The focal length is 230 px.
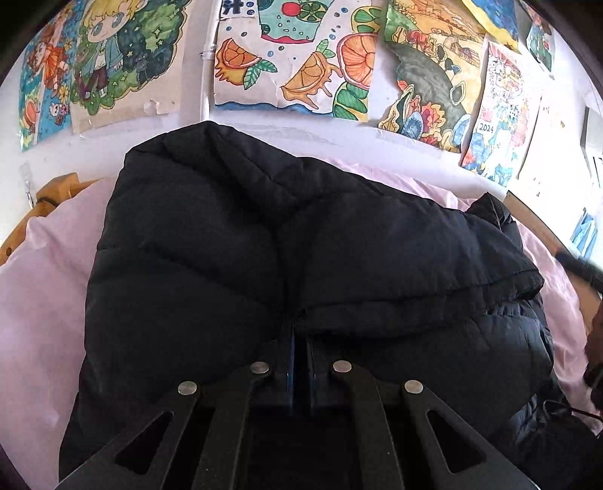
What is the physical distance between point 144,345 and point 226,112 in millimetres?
353

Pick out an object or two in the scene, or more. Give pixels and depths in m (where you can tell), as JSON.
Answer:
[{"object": "black puffer jacket", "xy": [264, 245], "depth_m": 0.134}, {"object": "brown garment", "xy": [49, 204]}, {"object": "pink sheet", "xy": [42, 302]}]

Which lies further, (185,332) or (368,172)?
(368,172)

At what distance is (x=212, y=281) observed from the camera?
0.385 ft

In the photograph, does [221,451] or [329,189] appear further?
[329,189]

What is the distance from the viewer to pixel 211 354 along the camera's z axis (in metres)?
0.10

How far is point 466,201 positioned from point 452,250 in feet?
1.27

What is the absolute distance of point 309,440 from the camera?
7.1cm

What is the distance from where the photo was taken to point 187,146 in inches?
5.51

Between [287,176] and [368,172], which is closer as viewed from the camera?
[287,176]

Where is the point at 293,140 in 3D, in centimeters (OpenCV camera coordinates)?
(-0.7, -20.5, 35.3)

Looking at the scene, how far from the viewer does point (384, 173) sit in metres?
0.36

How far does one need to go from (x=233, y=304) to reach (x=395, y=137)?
0.42m

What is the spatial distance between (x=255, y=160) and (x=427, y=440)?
6.58 inches

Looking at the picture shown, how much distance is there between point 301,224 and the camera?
5.32 inches

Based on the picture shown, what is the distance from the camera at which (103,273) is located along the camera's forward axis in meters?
0.10

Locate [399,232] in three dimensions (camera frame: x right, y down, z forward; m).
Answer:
(0.059, -0.017, 0.125)

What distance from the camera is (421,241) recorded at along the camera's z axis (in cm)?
12.6
